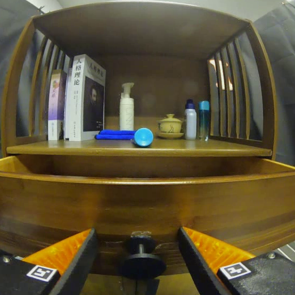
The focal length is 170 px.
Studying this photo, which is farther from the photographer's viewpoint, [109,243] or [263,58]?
[263,58]

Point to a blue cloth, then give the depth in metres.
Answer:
(116, 133), 0.471 metres

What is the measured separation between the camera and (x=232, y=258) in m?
0.079

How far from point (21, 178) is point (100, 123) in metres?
0.425

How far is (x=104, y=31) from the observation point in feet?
1.275

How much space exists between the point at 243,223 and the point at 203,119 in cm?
44.3

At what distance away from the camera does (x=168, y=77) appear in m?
0.613

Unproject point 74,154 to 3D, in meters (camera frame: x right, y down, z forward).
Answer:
(-0.119, 0.012, 0.269)

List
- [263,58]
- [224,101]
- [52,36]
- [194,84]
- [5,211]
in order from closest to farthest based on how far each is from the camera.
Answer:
1. [5,211]
2. [263,58]
3. [52,36]
4. [224,101]
5. [194,84]

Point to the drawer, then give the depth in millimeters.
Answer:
[136,206], 133 millimeters

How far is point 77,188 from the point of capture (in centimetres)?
12.8

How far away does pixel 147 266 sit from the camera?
0.101 meters

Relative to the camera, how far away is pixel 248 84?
1.223ft

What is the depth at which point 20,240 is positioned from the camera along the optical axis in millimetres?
130

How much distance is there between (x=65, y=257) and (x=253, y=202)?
0.172m

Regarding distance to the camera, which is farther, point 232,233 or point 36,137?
point 36,137

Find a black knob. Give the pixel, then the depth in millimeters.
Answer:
(141,264), 101 millimeters

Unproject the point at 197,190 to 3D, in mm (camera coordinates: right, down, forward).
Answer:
(41, 40, 135)

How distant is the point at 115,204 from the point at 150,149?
0.158 meters

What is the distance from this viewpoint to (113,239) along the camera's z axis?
5.33 inches

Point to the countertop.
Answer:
(138, 146)
